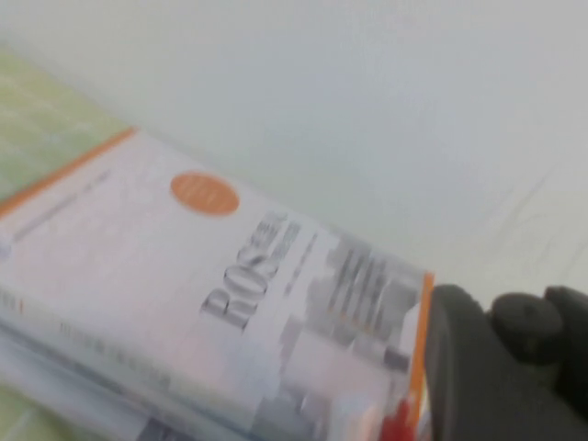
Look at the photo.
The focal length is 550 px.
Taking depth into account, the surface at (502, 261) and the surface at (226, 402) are 315 millimetres apart.
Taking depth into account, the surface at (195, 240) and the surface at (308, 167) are 190 millimetres apart.
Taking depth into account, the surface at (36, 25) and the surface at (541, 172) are 499 millimetres apart.
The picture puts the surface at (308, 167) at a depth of 516 millimetres.
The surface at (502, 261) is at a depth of 495 millimetres.
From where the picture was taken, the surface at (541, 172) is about 450 millimetres away.
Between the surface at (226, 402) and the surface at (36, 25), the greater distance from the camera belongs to the surface at (36, 25).
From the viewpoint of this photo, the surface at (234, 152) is 538 millimetres away.
